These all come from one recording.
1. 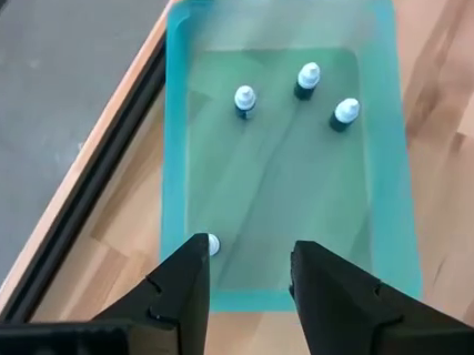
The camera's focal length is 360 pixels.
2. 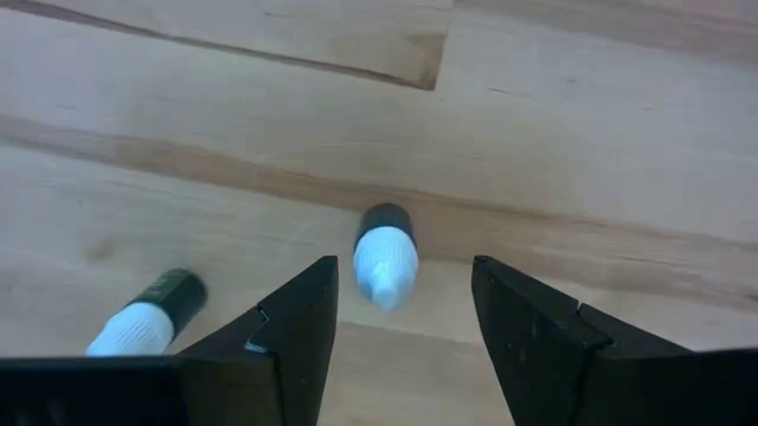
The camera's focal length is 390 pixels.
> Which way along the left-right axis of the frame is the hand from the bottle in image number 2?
right
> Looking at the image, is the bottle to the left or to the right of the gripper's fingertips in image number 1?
right
